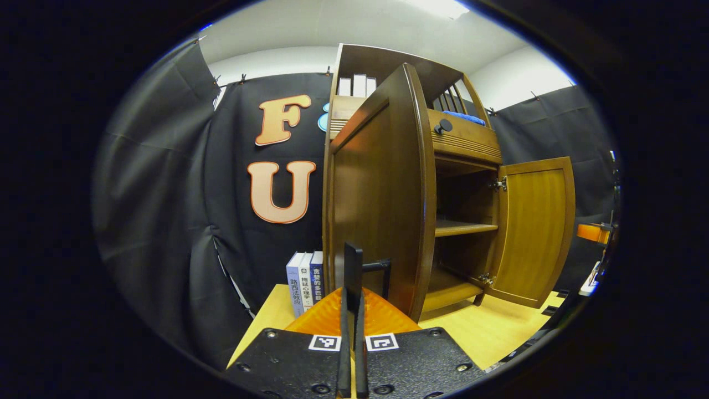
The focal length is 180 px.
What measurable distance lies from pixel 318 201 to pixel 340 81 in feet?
1.921

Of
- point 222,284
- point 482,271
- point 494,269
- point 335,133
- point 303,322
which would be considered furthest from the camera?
point 222,284

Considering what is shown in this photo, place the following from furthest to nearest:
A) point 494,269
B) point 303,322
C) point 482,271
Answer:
point 482,271, point 494,269, point 303,322

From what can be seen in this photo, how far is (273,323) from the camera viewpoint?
16.29 inches

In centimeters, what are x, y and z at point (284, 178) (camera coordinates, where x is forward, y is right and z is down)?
(77.2, -31.1, -12.7)

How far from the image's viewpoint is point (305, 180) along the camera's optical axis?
30.98 inches

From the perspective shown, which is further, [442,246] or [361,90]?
[442,246]

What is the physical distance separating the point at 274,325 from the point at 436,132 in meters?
0.821

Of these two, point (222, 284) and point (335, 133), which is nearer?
point (335, 133)

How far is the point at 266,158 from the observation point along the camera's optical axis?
75.2cm

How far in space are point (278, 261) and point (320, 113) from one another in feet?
2.905

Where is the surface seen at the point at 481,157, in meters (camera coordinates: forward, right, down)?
(0.408, 0.384, -0.154)

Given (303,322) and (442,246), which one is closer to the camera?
(303,322)

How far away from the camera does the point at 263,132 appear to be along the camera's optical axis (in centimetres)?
73.7

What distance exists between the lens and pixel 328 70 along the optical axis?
0.793 m

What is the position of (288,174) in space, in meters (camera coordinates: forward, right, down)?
(0.773, -0.296, -0.147)

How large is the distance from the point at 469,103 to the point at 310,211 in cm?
135.8

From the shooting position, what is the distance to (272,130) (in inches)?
29.30

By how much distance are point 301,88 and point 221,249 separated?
3.530 ft

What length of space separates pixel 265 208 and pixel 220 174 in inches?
12.62

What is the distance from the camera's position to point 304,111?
30.32 inches

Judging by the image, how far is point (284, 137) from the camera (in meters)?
0.758

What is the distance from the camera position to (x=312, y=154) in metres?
0.786
